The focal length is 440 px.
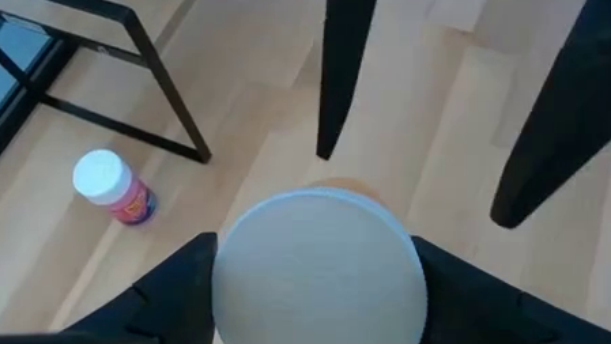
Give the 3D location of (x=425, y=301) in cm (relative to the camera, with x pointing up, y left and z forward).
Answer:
(-2.7, -2.5, 9.2)

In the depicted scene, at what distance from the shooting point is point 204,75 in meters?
0.436

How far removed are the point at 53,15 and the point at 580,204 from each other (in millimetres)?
410

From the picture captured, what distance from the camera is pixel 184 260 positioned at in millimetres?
89

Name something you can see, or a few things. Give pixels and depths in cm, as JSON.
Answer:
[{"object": "white cap", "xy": [319, 293], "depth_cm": 10.4}]

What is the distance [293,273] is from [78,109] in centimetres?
40.1

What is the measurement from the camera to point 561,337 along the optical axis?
62 millimetres

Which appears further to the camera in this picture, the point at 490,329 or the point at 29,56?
the point at 29,56

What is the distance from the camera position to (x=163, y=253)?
0.367m

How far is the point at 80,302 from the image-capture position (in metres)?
0.356

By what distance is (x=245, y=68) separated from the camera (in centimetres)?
43.6

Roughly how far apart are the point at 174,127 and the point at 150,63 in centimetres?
14.8

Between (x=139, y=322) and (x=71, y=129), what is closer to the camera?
(x=139, y=322)

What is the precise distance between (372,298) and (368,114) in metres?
0.320

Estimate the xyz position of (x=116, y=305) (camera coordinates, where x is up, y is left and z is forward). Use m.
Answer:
(-0.022, 0.031, 0.069)

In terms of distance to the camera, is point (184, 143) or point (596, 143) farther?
point (184, 143)

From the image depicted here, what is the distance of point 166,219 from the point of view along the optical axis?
1.241ft

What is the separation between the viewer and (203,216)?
14.91 inches
